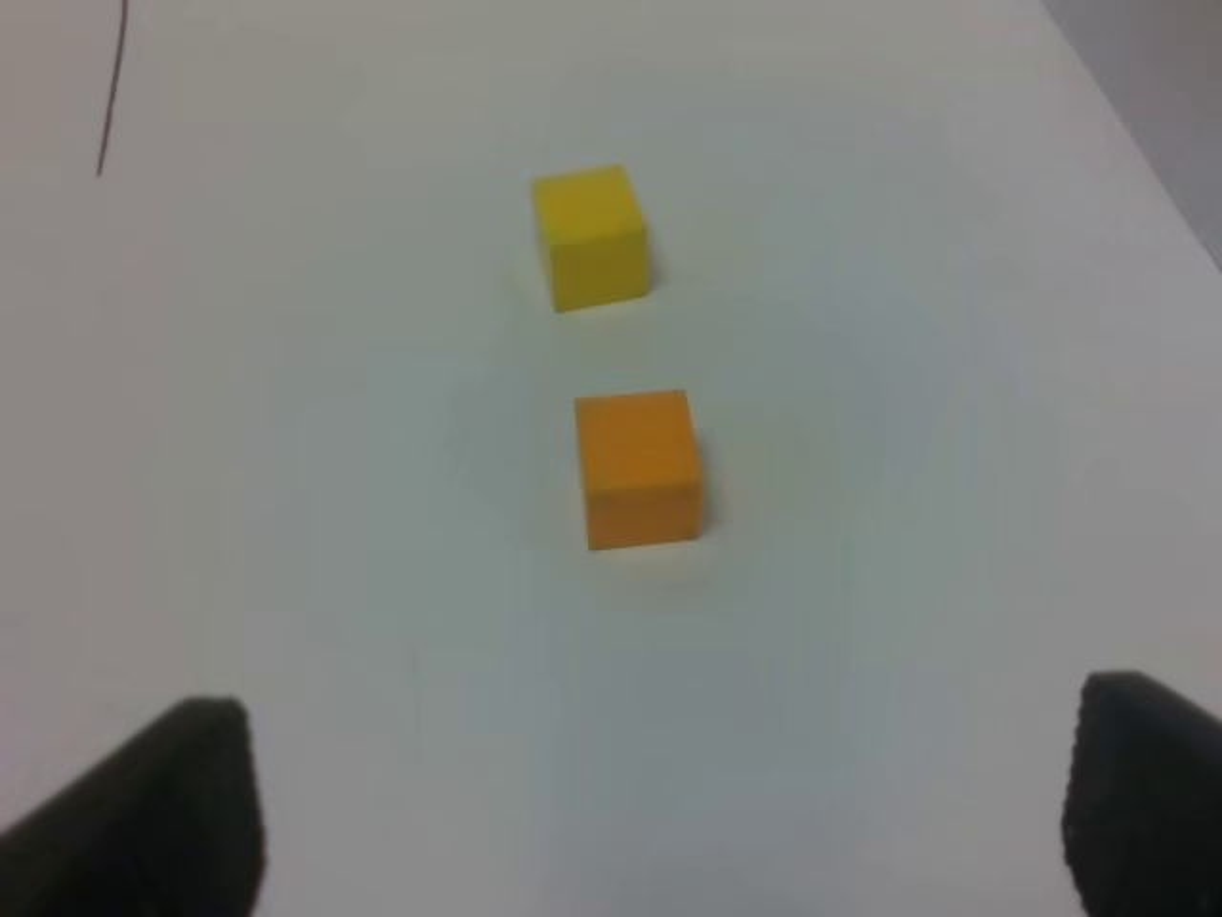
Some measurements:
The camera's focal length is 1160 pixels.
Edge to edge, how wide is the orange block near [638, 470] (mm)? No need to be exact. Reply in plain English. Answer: Roughly 41 mm.
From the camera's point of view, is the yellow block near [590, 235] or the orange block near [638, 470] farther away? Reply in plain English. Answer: The more distant is the yellow block.
